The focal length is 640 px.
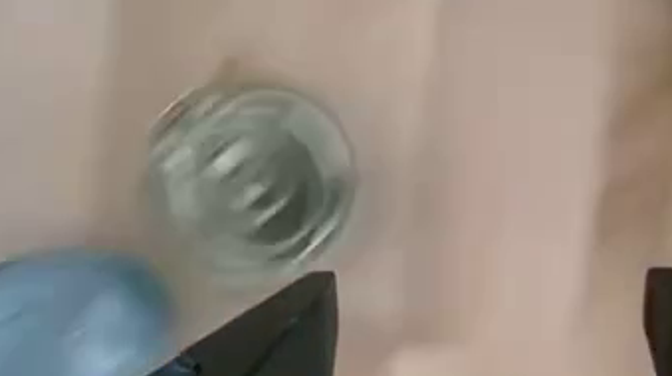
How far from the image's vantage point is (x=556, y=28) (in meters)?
0.30

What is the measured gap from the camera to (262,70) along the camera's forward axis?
11.79 inches

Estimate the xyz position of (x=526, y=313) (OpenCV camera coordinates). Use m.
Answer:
(0.095, 0.063, 0.312)

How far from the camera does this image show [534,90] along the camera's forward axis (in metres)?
0.31

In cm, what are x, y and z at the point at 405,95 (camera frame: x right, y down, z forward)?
(3.4, -4.3, 30.3)

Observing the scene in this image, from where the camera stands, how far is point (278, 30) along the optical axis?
11.76 inches

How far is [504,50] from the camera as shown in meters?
0.30

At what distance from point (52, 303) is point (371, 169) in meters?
0.14

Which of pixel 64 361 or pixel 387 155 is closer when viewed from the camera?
pixel 64 361

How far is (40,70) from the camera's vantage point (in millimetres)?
295

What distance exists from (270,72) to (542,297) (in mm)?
170

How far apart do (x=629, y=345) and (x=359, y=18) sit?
21.3cm

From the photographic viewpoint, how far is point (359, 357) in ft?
1.01

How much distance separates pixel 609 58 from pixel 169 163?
0.21 meters

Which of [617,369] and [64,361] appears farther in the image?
[617,369]

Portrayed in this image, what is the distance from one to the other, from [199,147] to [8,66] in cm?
9.8

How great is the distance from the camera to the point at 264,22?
0.30 metres

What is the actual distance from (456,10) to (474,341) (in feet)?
0.53

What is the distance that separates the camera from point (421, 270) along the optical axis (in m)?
0.31

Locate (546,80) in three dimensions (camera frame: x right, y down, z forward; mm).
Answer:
(104, -53, 306)
